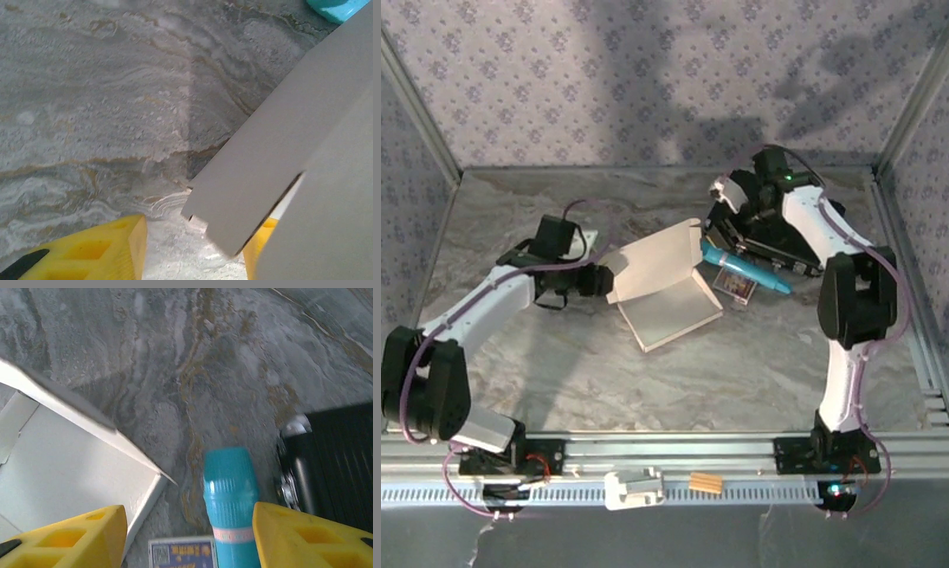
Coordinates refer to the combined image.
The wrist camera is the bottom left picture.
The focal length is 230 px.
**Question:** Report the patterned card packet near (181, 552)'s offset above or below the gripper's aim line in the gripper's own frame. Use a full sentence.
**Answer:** The up/down offset of the patterned card packet near (181, 552) from the tool axis, in the tool frame, is 4.2 in down.

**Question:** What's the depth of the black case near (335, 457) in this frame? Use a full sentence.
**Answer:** By my estimate, the black case near (335, 457) is 5.6 in from the camera.

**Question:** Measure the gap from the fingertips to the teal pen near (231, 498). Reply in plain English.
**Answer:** Straight-line range from the fingertips to the teal pen near (231, 498): 3.4 in.

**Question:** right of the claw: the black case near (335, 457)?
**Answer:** yes

